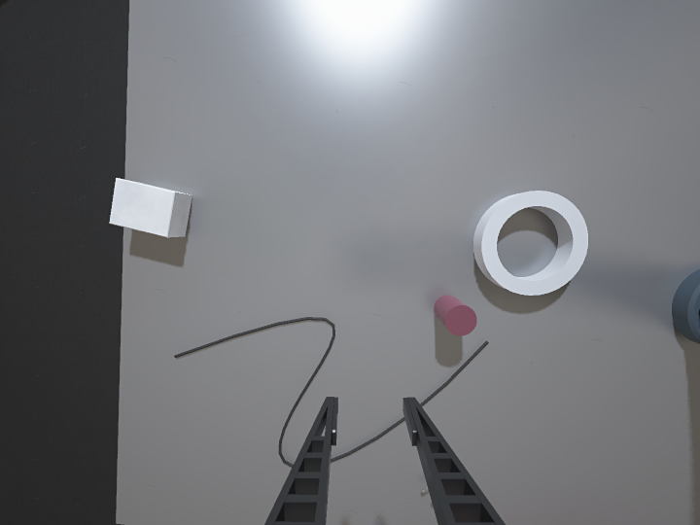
the cylinder located at 455,315 vs the spot at pixel 49,157 nearer - The cylinder located at 455,315
the spot at pixel 465,408 vs the box located at 150,208 nearer - The box located at 150,208
lens-to-spot at pixel 130,30 distance - 329 millimetres
estimated 3D distance, the cylinder located at 455,315 to the box located at 150,208 - 321 millimetres
the spot at pixel 639,68 distance from viewpoint - 320 millimetres
